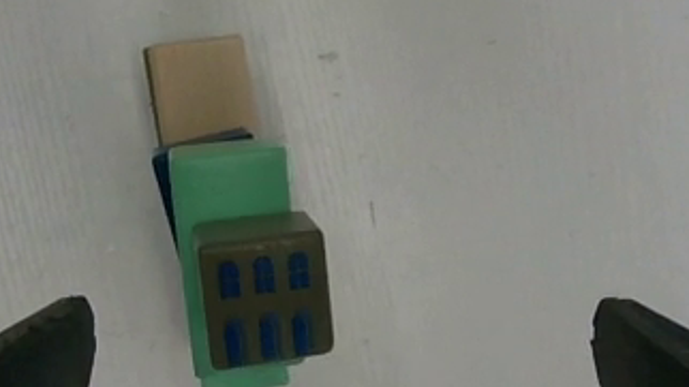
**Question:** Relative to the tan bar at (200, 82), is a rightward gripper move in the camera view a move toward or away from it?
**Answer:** away from

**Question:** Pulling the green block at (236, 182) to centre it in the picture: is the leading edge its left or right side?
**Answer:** right

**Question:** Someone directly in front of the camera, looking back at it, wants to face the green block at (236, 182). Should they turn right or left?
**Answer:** right

